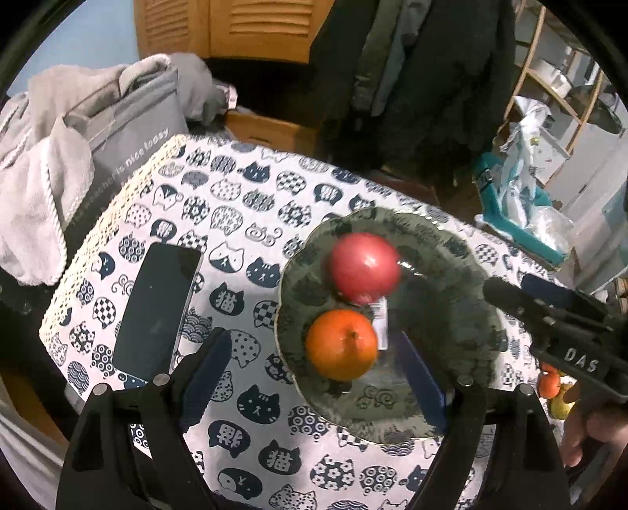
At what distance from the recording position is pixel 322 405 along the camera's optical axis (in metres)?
0.201

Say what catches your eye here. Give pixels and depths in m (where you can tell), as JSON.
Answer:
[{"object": "worktop", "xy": [235, 219], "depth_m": 0.290}, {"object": "white sticker", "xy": [380, 325]}, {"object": "green glass bowl", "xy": [451, 251]}, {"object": "red apple", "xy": [364, 269], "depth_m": 0.209}, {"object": "black phone", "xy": [156, 314], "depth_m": 0.215}, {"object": "orange", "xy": [340, 345], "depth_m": 0.187}]

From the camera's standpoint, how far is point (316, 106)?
1.544 feet

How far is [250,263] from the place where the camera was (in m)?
0.272

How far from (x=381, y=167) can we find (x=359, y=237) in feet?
2.134

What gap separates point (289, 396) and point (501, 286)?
0.203m

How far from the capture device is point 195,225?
0.916ft

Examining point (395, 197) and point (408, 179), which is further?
point (408, 179)

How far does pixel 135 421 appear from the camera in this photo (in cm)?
5.5

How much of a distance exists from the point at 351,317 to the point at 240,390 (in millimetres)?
127

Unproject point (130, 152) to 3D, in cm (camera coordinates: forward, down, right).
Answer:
(27.2, -17.9, -29.1)

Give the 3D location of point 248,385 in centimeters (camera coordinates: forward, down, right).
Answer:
(20.7, 11.6, -6.2)

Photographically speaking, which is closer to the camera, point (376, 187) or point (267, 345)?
point (267, 345)

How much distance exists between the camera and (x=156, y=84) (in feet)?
0.794

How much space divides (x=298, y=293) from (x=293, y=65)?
68.5 cm

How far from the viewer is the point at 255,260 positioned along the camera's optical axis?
0.901 ft

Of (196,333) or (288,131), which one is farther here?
(288,131)

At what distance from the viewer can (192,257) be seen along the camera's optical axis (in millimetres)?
255
